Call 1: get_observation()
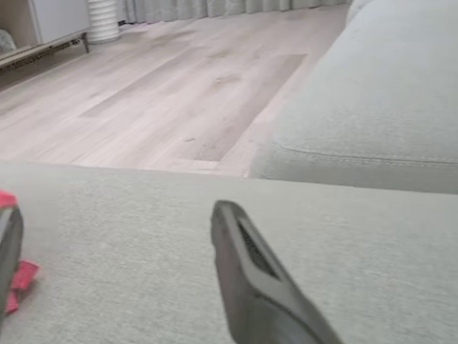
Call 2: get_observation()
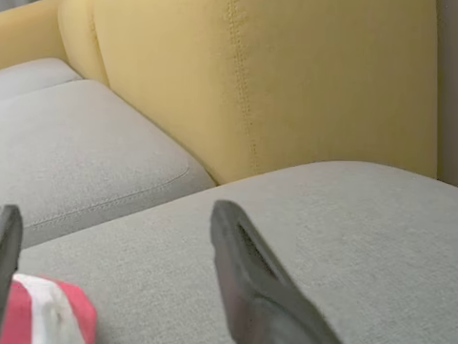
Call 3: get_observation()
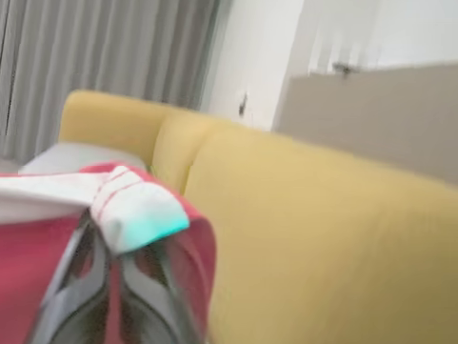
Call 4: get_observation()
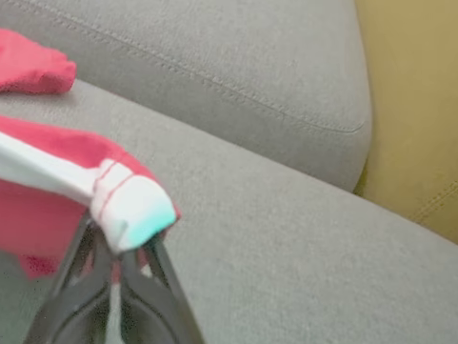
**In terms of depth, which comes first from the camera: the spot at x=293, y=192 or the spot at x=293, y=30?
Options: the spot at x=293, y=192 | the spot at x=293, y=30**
the spot at x=293, y=192

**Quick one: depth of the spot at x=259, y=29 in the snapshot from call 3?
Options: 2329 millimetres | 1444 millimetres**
2329 millimetres

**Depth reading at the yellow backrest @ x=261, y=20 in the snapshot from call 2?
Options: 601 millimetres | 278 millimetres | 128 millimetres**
601 millimetres

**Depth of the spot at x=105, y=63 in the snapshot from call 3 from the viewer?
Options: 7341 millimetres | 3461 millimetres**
3461 millimetres

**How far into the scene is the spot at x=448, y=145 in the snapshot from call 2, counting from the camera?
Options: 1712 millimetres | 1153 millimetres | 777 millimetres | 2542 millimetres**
777 millimetres

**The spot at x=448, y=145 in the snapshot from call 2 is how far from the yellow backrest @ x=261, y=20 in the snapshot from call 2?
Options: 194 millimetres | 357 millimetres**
357 millimetres

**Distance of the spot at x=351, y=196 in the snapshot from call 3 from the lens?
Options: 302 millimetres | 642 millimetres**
642 millimetres

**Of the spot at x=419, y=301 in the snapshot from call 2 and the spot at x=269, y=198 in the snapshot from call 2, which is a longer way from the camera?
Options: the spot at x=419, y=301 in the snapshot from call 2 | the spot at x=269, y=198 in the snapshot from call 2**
the spot at x=269, y=198 in the snapshot from call 2

